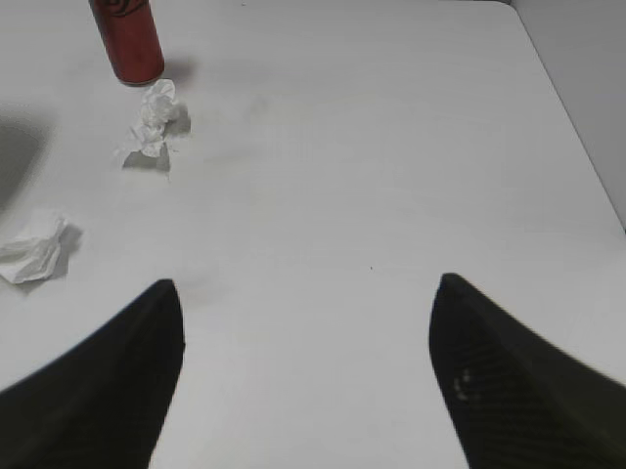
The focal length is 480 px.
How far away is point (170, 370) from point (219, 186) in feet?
1.156

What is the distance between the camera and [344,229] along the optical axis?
0.423 m

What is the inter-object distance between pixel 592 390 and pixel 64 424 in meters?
0.075

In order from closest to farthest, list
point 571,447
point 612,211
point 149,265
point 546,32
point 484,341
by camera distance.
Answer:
point 571,447 < point 484,341 < point 149,265 < point 612,211 < point 546,32

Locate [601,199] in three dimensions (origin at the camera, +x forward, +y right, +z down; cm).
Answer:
(44.8, 26.4, -1.6)

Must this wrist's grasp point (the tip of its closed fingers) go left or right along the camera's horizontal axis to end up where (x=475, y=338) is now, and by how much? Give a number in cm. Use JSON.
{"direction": "right", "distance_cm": 3.3}

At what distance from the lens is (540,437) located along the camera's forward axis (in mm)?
72

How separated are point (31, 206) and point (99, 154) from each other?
0.078 meters

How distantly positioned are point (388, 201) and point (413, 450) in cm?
21.0

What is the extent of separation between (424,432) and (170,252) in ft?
0.790

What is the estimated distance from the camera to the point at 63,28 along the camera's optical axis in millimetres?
608

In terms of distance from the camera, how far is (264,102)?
0.526 m

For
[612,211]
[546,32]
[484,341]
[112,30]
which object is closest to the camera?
[484,341]

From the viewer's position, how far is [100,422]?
0.075 meters

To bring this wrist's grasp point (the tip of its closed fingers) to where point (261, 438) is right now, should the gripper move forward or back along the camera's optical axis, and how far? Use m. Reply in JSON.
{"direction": "forward", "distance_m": 0.198}

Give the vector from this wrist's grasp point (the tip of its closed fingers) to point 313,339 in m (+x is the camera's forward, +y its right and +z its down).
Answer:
(0.239, 0.000, 0.067)

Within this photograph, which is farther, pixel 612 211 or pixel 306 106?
pixel 306 106

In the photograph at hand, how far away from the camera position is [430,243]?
41.5cm

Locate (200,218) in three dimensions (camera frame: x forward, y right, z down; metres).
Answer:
(0.428, -0.103, 0.001)

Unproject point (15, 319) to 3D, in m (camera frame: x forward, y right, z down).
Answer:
(0.368, -0.228, 0.078)

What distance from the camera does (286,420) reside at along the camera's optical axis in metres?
0.325

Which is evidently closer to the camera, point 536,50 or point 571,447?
point 571,447

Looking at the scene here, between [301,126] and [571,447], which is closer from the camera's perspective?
[571,447]

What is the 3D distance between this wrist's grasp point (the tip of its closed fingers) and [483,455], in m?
0.048

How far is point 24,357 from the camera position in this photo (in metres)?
0.350

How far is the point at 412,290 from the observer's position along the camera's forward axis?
387mm

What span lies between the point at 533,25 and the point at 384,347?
47.1 centimetres
